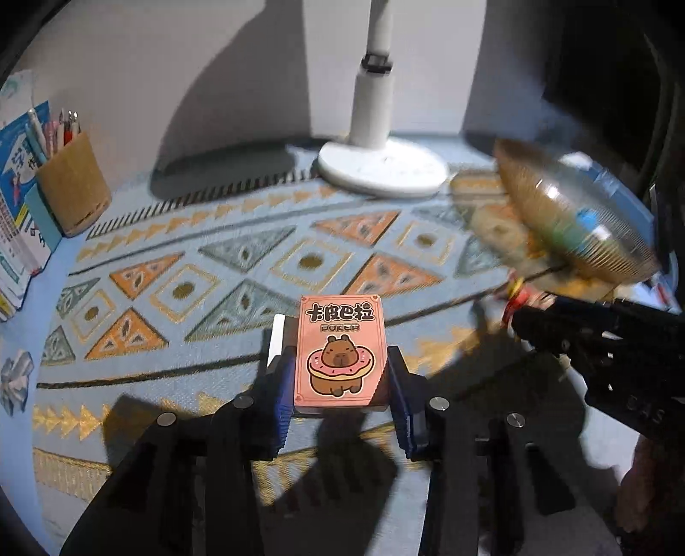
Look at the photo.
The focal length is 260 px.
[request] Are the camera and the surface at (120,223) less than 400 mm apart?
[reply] Yes.
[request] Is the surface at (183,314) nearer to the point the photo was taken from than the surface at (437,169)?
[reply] Yes.
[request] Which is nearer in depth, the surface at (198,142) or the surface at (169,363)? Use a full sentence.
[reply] Of the surface at (198,142) and the surface at (169,363), the shallower in depth is the surface at (169,363).
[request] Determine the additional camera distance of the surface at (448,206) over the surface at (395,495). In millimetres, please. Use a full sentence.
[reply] The camera's distance to the surface at (448,206) is greater than its distance to the surface at (395,495) by 158 mm.
